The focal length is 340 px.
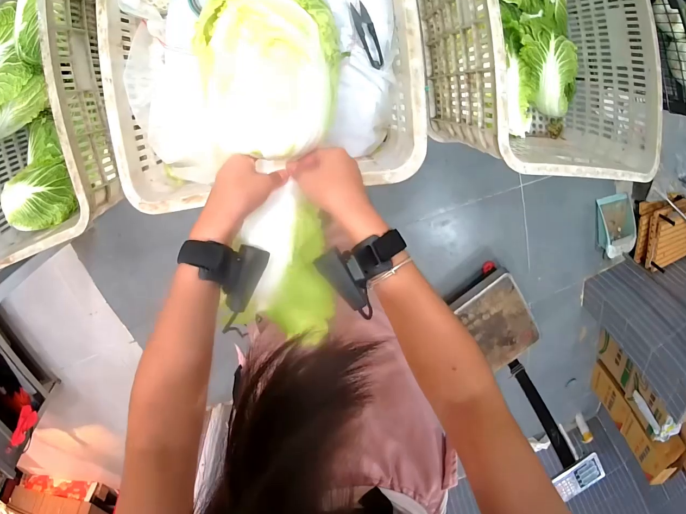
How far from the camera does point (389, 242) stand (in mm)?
316

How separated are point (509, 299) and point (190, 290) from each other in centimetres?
128.7

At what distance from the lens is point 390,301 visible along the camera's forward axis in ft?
1.04

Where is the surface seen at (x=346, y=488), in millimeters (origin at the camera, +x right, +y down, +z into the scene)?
(9, 278, 332)

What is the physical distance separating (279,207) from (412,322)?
7.92 inches

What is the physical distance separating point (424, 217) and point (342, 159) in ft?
3.14

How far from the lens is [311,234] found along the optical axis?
384mm

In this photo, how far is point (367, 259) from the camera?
0.32 meters

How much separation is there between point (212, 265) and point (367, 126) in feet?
0.96

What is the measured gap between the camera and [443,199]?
122.7cm

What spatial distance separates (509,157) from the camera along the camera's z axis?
16.47 inches

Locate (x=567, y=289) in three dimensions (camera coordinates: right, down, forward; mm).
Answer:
(1189, 148, 1471)

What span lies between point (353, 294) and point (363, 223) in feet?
0.26

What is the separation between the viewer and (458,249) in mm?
1306

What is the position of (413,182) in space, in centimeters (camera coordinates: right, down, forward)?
(26.2, -27.7, 119.7)

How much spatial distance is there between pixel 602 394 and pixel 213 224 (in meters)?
2.91

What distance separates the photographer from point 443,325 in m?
0.30

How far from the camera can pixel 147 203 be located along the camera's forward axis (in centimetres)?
41.3
